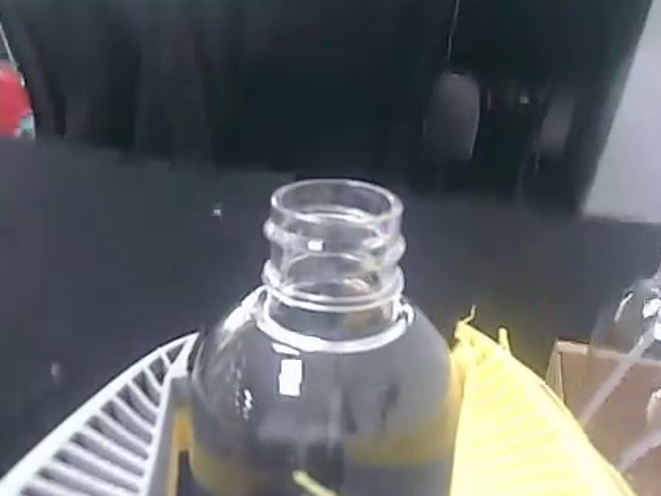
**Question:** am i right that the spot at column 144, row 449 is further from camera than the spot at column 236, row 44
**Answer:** No.

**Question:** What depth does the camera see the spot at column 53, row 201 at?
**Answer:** Approximately 43.2 centimetres.

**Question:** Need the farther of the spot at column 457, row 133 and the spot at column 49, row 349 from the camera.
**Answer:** The spot at column 457, row 133.

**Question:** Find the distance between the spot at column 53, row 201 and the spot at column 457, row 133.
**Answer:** Approximately 59.3 centimetres.

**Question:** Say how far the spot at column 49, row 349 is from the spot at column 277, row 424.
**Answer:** Approximately 24.6 centimetres.

